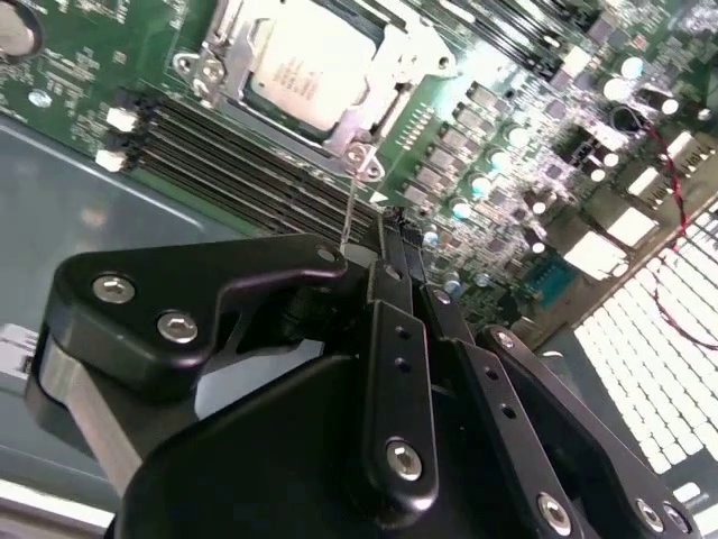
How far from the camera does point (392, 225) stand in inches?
6.13

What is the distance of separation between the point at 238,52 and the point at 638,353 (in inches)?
7.93

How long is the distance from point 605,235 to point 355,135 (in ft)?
0.398

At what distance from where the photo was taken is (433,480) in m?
0.063

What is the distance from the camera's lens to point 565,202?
0.710ft

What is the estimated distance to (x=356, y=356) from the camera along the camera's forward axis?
0.091 m

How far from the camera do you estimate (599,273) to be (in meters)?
0.202

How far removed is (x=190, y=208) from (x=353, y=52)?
110 millimetres

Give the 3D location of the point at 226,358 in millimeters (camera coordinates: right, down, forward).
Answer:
(-28, 20, 96)

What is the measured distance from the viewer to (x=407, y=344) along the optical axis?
9.1 cm

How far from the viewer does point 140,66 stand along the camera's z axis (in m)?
0.189

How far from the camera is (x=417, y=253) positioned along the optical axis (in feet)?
0.483

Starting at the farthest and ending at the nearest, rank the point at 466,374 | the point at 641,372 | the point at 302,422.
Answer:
the point at 641,372, the point at 466,374, the point at 302,422

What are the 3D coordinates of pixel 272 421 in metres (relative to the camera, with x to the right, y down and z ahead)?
(-0.013, 0.024, 0.069)

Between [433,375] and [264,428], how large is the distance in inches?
1.91

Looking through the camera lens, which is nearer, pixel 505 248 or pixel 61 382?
pixel 61 382

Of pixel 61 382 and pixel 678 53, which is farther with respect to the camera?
pixel 678 53
